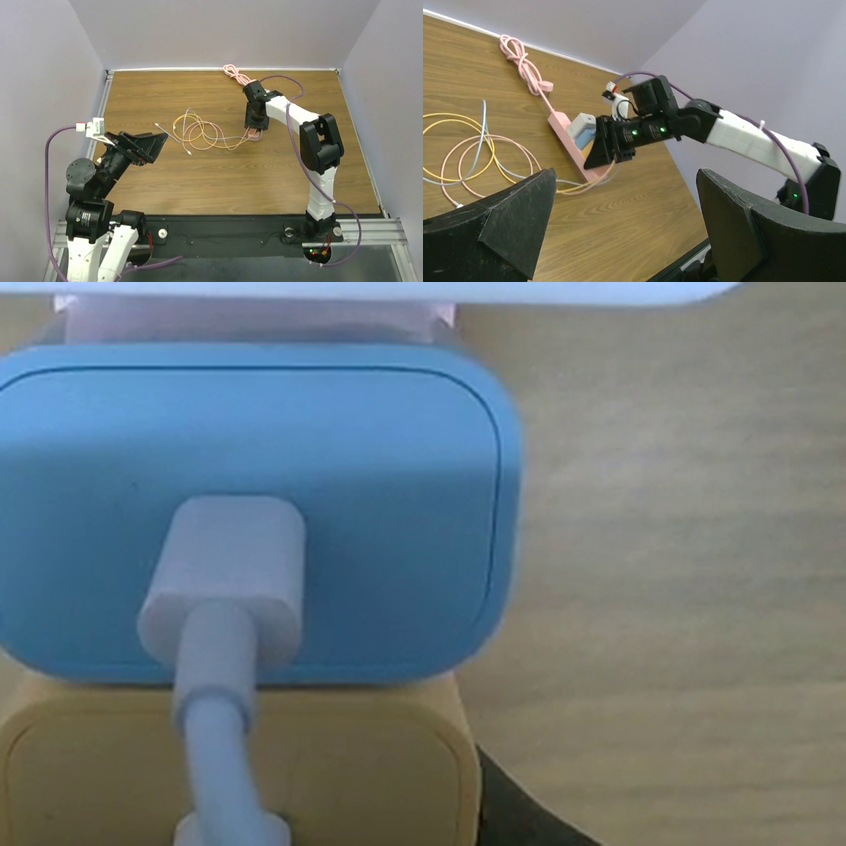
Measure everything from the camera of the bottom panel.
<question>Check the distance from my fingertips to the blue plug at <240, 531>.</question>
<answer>2.8 inches</answer>
